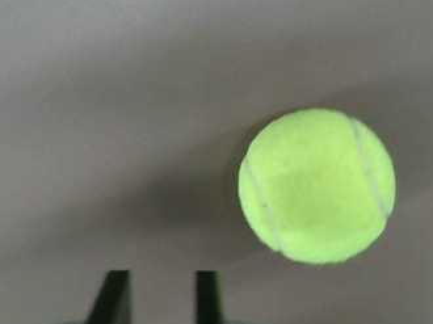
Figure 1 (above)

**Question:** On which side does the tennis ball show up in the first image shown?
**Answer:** right

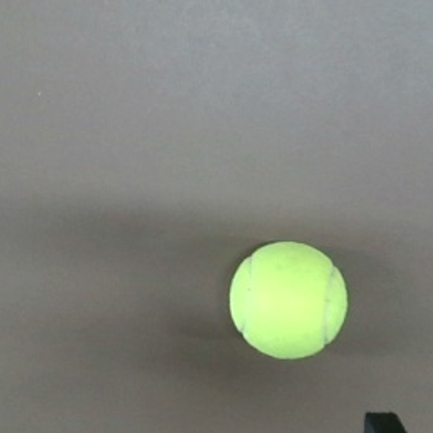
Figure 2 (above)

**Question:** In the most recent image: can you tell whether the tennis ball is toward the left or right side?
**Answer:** right

